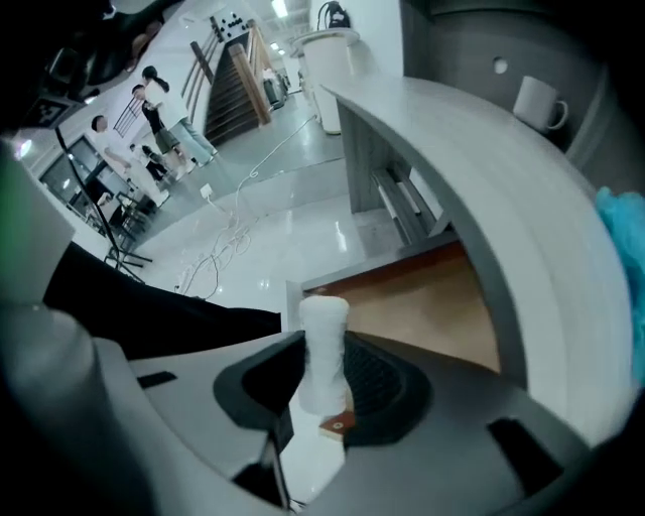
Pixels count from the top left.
### How far away does the spot at pixel 382,173 sit from the point where this was shot (millimeters)? Digits only.
698

### How far away does the spot at pixel 407,155 sit from the point where this was shot (millimeters)? Digits only.
66

### How far away does the spot at pixel 361,160 sit from the point where this was shot (millimeters)? Digits only.
667

### How far away does the spot at pixel 246,181 sit from the point where this was shot (millimeters)? Digits only.
963

### How far away does the open desk drawer at 429,302 sit from the point where this was shot (millimeters)? Digits only.
139

### How far away does the spot at pixel 386,232 sit from the point where this was shot (millimeters)? Digits only.
903

### What's the distance to the spot at pixel 405,148 from the camera position (millimeters)? Digits only.
65

### In this picture, how far from the camera is the spot at pixel 377,268 (millimeters)? Digits only.
153

